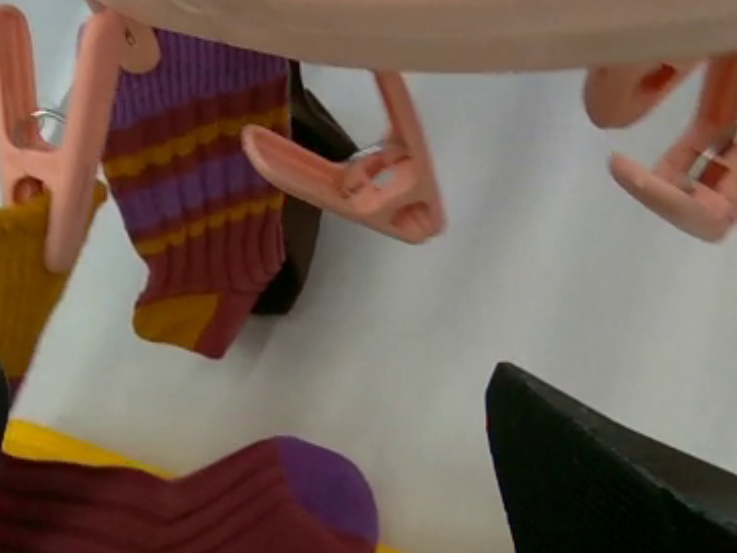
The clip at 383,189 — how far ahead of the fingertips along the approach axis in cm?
Around 4.7 centimeters forward.
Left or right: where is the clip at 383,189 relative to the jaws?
Right, as far as I can tell.
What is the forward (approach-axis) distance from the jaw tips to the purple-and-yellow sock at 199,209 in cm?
16.1 centimeters in the pointing direction.
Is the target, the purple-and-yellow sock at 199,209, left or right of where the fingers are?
Should be left.
